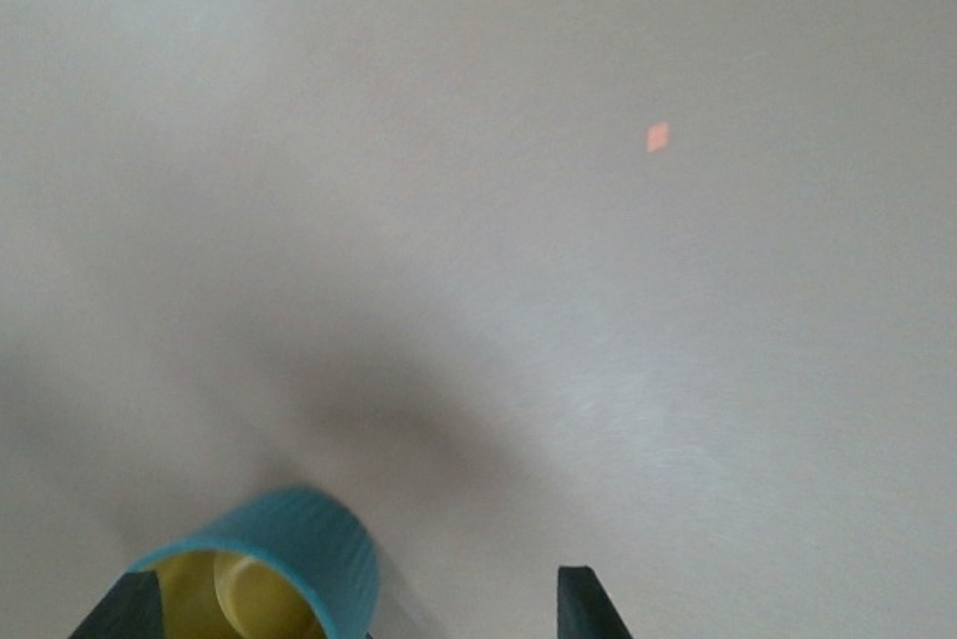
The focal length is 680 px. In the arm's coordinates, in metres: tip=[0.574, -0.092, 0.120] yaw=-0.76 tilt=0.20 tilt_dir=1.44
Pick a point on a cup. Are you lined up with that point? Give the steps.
Cup: at (267, 589)
Going straight down, the gripper lands at: (411, 486)
Offset right in the image: about -0.061 m
Offset up in the image: about -0.042 m
Image right, in the arm's axes = (cos(yaw), sin(yaw)) = (cos(-0.76), sin(-0.76)) = (0.725, -0.689)
Image up, in the arm's axes = (-sin(yaw), cos(yaw)) = (0.689, 0.725)
Move = offset right * image right + offset up * image up = -0.061 * (0.725, -0.689) + (-0.042) * (0.689, 0.725) = (-0.073, 0.012) m
Goal = tip + move = (0.574, -0.092) + (-0.073, 0.012) = (0.501, -0.080) m
Distance to move = sqrt((-0.073)^2 + 0.012^2) = 0.074 m
Lined up (within 0.02 m)? 0.074 >= 0.02, so no
